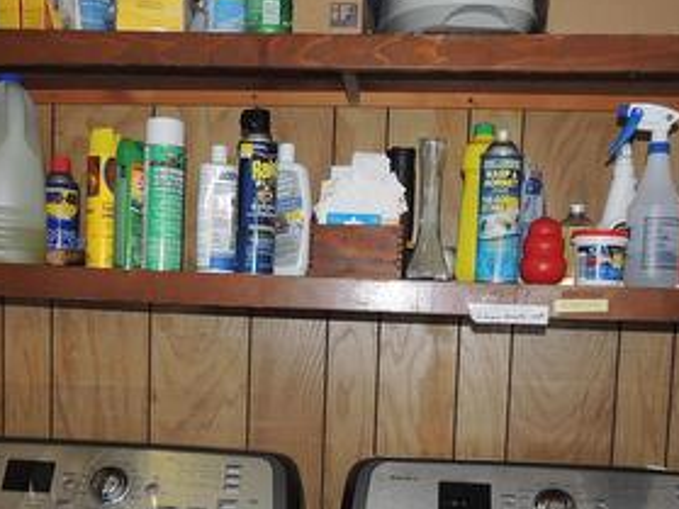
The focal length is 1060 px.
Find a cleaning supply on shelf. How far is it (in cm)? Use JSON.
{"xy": [8, 179], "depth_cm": 185.1}
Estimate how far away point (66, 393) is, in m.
2.111
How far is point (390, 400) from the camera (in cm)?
205.3
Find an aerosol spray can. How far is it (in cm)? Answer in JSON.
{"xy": [256, 193], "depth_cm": 175.6}
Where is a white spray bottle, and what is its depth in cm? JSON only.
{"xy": [653, 200], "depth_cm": 177.8}
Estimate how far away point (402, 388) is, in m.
2.049
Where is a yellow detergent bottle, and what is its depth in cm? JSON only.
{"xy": [470, 200], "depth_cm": 181.1}
